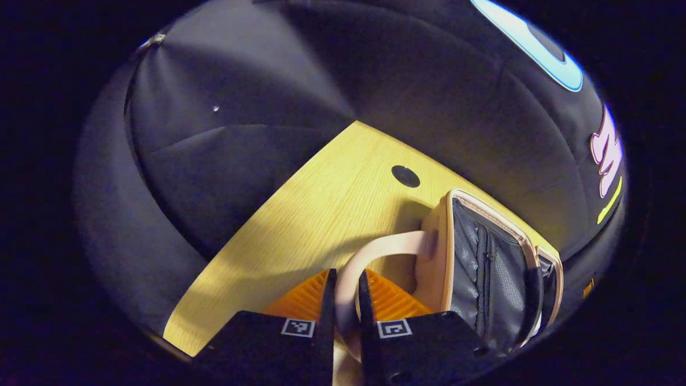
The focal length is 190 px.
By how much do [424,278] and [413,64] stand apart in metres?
0.320

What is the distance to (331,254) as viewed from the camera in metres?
0.173

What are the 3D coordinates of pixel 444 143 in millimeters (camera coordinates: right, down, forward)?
(206, -116, 331)

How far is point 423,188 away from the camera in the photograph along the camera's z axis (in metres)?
0.298

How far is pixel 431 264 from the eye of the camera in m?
0.139

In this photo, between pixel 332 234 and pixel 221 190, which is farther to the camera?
pixel 221 190

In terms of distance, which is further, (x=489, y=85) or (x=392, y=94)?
(x=392, y=94)

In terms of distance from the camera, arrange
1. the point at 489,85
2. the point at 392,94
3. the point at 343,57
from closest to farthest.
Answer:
the point at 489,85
the point at 343,57
the point at 392,94

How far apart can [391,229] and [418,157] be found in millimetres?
223

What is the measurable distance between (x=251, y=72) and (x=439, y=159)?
42.6 centimetres

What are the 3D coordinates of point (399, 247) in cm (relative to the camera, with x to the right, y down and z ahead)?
(4.7, 5.2, 14.5)

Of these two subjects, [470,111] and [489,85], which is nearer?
[489,85]

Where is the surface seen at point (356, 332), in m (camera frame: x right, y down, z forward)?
(0.007, 0.098, 0.085)

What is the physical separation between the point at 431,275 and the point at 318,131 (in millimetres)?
357

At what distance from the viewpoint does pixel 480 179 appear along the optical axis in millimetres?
363

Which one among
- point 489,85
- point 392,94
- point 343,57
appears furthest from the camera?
point 392,94

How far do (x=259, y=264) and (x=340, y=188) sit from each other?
141 mm

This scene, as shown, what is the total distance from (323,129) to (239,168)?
19.3 cm

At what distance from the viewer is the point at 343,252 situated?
0.584ft

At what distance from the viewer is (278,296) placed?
0.128 m

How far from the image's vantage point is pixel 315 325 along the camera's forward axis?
0.062 m

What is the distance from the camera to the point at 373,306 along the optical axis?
84 millimetres

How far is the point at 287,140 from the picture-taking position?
1.174ft
